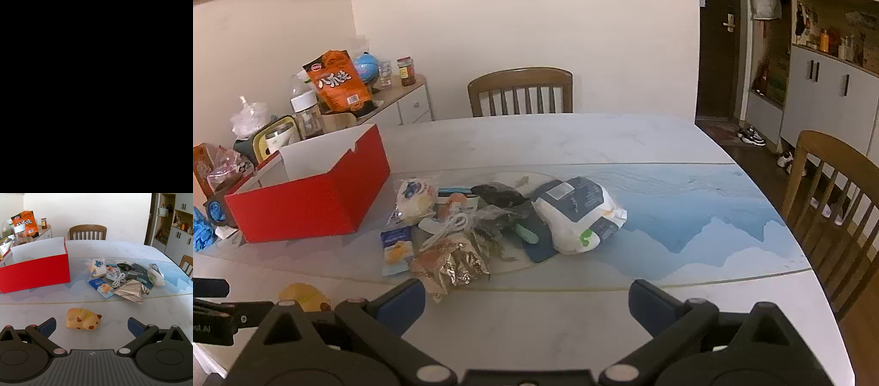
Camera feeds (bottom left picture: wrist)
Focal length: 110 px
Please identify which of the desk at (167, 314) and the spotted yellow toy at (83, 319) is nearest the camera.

The nearer to the camera, of the desk at (167, 314) and the spotted yellow toy at (83, 319), is the spotted yellow toy.

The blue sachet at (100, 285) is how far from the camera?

The blue sachet at (100, 285) is at a depth of 368 mm.

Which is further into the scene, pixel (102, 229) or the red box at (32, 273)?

For pixel (102, 229) versus the red box at (32, 273), the deeper object is pixel (102, 229).

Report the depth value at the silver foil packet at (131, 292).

The distance between the lens and the silver foil packet at (131, 292) is 324 mm.

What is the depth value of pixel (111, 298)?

Seen from the camera, pixel (111, 298) lies at a depth of 347 mm.

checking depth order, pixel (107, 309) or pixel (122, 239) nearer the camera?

Between pixel (107, 309) and pixel (122, 239), the one more in the foreground is pixel (107, 309).

